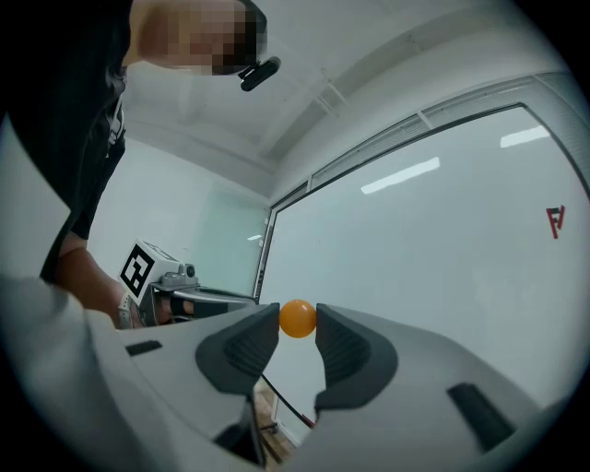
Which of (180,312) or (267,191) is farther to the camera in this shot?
(267,191)

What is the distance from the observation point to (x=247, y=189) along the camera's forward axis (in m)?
1.96

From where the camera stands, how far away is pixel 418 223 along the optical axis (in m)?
0.25

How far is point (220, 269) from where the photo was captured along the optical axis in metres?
1.54

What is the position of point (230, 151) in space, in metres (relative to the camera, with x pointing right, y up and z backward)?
(-1.103, 1.429, -2.026)

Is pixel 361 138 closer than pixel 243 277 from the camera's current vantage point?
Yes

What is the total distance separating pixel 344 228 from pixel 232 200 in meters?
1.76

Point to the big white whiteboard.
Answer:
(433, 241)

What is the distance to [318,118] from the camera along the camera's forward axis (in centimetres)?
176.2

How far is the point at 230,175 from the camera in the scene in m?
1.96

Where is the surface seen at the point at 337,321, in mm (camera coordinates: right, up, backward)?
(25, -51, -73)

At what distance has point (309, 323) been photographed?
0.346ft

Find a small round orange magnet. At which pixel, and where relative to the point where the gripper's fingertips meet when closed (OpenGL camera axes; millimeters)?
(297, 319), offset (8, -17, 0)

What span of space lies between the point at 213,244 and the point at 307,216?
4.684 feet

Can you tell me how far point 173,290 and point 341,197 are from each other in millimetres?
504

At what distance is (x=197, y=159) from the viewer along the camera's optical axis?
167.9 centimetres

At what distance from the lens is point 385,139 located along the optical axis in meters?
0.82

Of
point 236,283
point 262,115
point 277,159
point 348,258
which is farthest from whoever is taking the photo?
point 277,159

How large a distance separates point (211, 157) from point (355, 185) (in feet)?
7.59
